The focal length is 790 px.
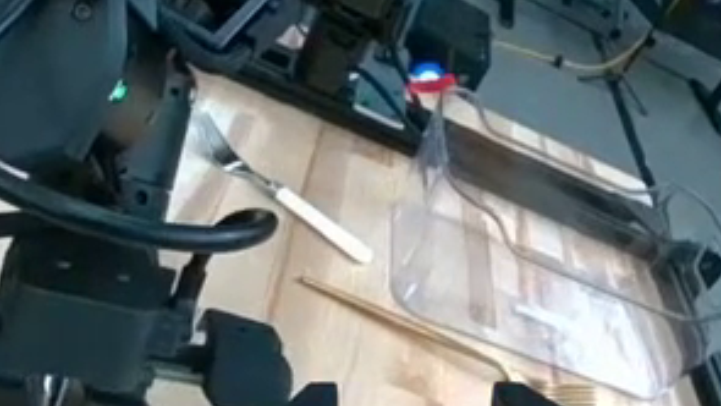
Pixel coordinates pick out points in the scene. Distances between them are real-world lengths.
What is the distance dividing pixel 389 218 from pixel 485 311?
0.405ft

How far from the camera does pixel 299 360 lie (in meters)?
0.476

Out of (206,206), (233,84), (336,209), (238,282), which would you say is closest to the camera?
(238,282)

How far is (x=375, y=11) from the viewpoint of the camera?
0.666 meters

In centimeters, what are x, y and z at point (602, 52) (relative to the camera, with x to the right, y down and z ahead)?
(135.0, -83.0, 453.1)

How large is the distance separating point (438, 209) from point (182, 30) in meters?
0.311

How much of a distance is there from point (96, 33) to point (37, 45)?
0.71 inches

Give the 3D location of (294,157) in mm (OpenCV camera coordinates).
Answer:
(-55, -36, 669)

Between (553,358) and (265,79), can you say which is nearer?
(553,358)

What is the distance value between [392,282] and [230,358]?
0.843 ft

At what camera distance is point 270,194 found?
1.988ft

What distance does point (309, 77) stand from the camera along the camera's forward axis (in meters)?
0.752

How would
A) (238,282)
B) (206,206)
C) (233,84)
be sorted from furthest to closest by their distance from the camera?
1. (233,84)
2. (206,206)
3. (238,282)

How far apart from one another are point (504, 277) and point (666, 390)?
165 millimetres

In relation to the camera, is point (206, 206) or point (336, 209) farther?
point (336, 209)

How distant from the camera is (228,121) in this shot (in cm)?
67.1

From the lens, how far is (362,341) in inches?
20.25

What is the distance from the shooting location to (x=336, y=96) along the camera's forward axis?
766mm

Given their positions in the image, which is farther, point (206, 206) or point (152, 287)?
point (206, 206)

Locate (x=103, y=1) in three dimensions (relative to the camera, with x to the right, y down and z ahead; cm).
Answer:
(-7.8, -6.1, 24.9)

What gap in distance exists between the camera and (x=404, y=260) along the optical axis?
579 mm

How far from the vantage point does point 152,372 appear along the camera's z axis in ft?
1.028

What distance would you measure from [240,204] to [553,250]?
0.303 metres
